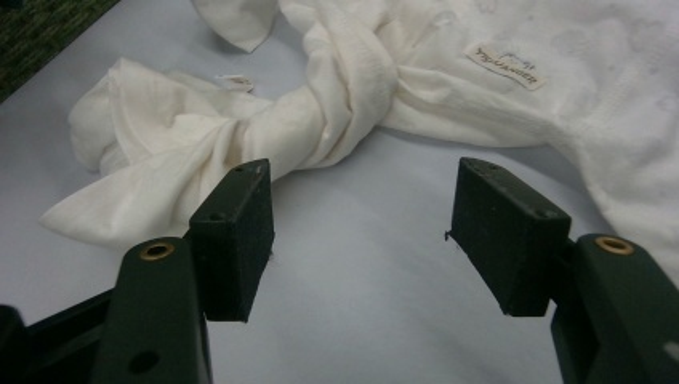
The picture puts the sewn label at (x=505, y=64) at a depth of 0.184 m.
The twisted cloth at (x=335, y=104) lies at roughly 0.158 m from the camera.
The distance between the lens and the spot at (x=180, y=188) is 0.153 m.
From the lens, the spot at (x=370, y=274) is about 0.157 m away.
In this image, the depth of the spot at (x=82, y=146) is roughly 0.222 m.
